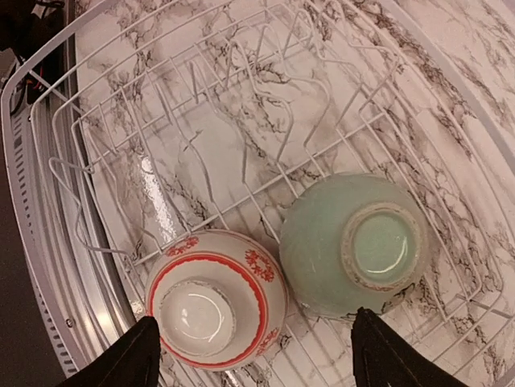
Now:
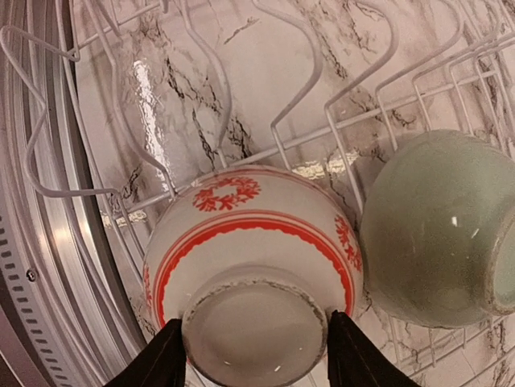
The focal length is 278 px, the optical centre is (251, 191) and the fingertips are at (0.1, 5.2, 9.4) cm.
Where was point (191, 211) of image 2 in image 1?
[165, 257]
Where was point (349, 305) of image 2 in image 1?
[261, 301]
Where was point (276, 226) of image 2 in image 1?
[204, 258]
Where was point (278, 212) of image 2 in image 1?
[206, 250]
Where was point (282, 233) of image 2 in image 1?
[208, 261]
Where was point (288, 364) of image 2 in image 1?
[218, 333]
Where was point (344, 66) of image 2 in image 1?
[263, 149]
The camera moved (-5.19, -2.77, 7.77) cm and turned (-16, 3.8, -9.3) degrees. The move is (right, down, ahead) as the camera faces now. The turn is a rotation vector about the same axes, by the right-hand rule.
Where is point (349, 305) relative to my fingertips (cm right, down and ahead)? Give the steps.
Match in image 1: (261, 301)
Lens distortion: too large to triangulate
Estimated depth ≈ 10.2 cm
Right of the camera ≈ 4.0 cm
Down from the camera ≈ 4.6 cm
From the fingertips = (right, down, depth) - fingertips = (4.0, 4.6, 10.2) - (0.1, 5.2, 9.4) = (3.9, -0.6, 0.8) cm
Would the fingertips close on that exact spot? maybe
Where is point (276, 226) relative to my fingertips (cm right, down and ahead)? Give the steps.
Match in image 1: (204, 258)
Lens distortion: small
Corrected for the turn = (204, 258) rotated by (16, -3.8, 9.3) degrees = (182, 170)
Shift in x = 182 - 276 = -94 px
Pixels from centre = 182 - 251 = -69 px
Depth = (focal length · move right - pixels from centre · move ahead) / shift = (278 · (-5.19) - (-69) · 7.77) / (-94) = (-1442.82 - (-536.13)) / (-94) = -906.69 / (-94) = 9.6 cm
Right of the camera = (x - centre x) · depth / focal length = (276 - 251) · 9.6 / 278 = 0.9 cm
Down from the camera = (y - centre y) · depth / focal length = (226 - 191) · 9.6 / 278 = 1.2 cm
From the fingertips = (right, down, depth) - fingertips = (0.9, 1.2, 9.6) - (0.1, 5.2, 9.4) = (0.8, -4.0, 0.2) cm
Would the fingertips close on that exact spot? no
